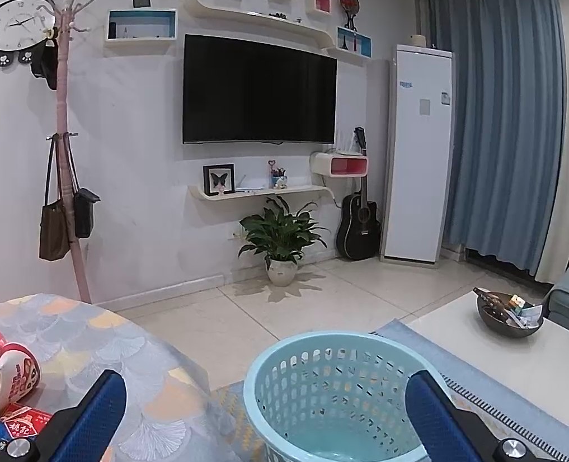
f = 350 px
Q1. What's the distance from my viewpoint to the white coffee table at (522, 355)?
A1. Roughly 0.814m.

Q2. From this vantage point, how far off is the dark bowl at (511, 316)?
A2. Roughly 0.932m from the viewpoint.

Q3. Camera-wise, the coat stand at (62, 95) or the light blue basket at (337, 428), which is closer?
A3. It looks like the light blue basket is nearer.

Q4. I want to know how far the point at (69, 90) is from the camera.
A4. Somewhere near 1.379m.

Q5. Is the separation between the point at (335, 64) and the camera under 1m? (Y/N)
A5. N

Q6. What's the depth to the point at (487, 333)?
A6. I'd estimate 0.944m.

Q7. What's the depth to the point at (325, 283)?
A7. Approximately 2.224m.

Q8. Quick one: how much further out is the point at (284, 38) than the point at (39, 50)?
A8. It's 0.876m farther away.

